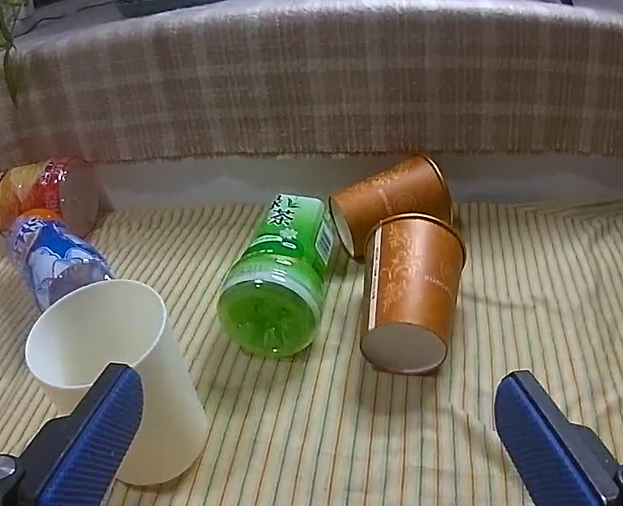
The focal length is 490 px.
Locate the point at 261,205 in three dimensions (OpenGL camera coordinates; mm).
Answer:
(-50, 48, -490)

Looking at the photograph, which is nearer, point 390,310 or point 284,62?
point 390,310

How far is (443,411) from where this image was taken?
27.8 cm

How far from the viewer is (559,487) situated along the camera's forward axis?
0.241 feet

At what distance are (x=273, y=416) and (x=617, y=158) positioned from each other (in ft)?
1.305

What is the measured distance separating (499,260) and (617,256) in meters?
0.111

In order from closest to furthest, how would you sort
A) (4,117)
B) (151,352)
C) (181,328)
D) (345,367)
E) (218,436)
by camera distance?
(151,352), (218,436), (345,367), (181,328), (4,117)

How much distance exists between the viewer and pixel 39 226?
37.8cm

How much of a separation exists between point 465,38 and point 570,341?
0.255 m

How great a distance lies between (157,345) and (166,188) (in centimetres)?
31.1

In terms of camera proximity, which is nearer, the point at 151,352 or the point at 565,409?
the point at 151,352

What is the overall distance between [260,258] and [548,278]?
22.9cm

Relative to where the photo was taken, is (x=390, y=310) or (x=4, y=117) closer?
(x=390, y=310)

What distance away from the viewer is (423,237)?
31.4 centimetres

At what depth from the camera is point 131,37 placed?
39.7 centimetres

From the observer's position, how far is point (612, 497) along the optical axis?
6.2 centimetres

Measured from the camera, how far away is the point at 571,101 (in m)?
0.380

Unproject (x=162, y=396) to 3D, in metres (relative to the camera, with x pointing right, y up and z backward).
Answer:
(-0.070, -0.068, -0.216)

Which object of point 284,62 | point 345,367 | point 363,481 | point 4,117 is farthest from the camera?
point 4,117

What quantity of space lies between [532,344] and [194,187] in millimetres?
349

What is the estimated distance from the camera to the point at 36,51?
0.410 metres

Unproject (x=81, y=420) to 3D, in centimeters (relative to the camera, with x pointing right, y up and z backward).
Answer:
(-4.5, -3.3, -8.5)

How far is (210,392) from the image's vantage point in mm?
306
